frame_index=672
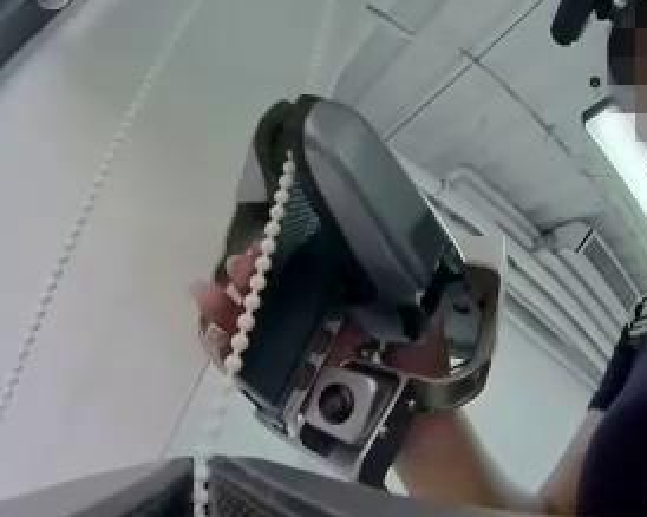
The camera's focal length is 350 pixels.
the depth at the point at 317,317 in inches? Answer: 6.9 in
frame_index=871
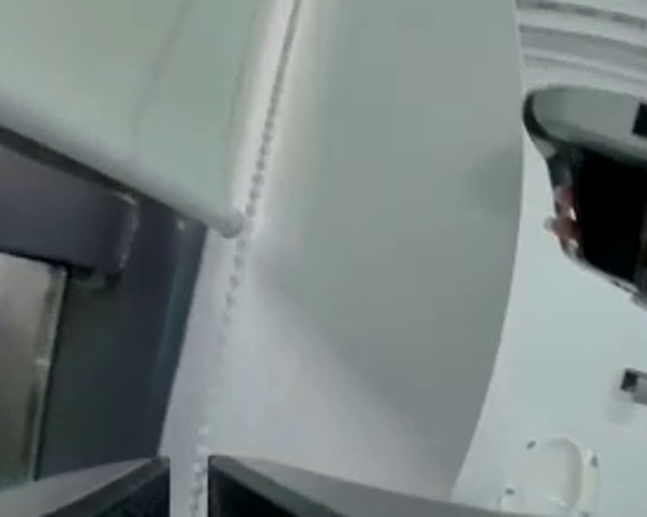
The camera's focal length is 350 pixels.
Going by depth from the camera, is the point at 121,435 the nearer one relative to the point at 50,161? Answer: nope
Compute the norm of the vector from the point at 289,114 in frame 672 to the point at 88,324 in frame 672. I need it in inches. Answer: 6.1 in
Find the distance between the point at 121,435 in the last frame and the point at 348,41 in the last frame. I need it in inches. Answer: 15.7 in
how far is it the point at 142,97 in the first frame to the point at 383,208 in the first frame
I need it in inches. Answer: 7.7 in
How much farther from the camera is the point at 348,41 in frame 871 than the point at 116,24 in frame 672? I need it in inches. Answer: 2.9 in
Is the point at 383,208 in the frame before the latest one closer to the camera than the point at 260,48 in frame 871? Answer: yep
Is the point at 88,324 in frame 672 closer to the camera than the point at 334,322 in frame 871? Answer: yep
